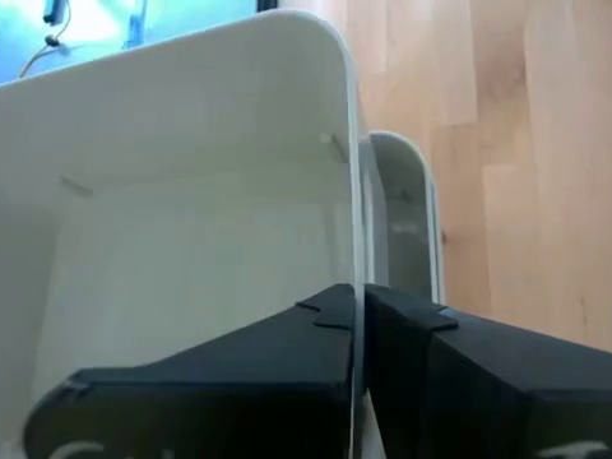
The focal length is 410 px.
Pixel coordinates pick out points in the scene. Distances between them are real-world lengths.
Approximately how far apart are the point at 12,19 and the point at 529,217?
3.029 m

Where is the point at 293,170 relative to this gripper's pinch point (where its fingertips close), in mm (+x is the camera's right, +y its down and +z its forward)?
(-21, -54, 126)

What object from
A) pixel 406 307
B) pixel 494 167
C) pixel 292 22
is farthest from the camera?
pixel 494 167

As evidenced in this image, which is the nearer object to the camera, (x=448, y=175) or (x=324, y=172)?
(x=324, y=172)

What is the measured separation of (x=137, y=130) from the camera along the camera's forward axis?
22.2cm

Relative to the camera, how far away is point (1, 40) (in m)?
2.400

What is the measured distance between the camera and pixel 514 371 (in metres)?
0.048

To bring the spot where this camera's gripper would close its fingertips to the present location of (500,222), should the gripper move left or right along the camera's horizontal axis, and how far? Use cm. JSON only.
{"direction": "right", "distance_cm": 17.6}

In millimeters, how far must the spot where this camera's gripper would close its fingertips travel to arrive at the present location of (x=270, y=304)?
121

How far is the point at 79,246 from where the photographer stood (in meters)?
0.280

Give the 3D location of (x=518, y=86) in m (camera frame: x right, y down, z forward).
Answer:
(0.220, -0.149, 0.419)

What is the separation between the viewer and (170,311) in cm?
24.6

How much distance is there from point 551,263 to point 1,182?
0.430m

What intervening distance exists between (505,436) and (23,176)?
301mm

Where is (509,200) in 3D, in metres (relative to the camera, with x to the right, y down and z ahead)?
(0.199, -0.028, 0.396)

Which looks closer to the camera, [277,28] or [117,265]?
[277,28]

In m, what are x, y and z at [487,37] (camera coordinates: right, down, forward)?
(0.200, -0.211, 0.446)

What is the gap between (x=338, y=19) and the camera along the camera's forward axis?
544 millimetres

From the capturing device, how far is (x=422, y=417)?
62 mm

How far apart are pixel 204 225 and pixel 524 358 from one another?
0.218 meters

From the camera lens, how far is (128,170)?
0.257m

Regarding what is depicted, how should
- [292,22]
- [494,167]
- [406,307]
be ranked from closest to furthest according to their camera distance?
1. [406,307]
2. [292,22]
3. [494,167]

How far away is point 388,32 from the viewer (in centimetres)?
50.5

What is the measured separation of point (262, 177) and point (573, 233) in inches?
11.72

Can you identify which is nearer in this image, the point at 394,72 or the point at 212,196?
the point at 212,196

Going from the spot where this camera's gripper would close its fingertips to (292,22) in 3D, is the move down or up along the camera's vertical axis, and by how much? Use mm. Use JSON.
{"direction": "up", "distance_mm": 96}
